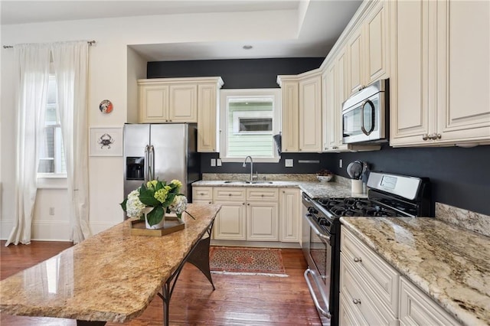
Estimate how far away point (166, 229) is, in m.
1.482
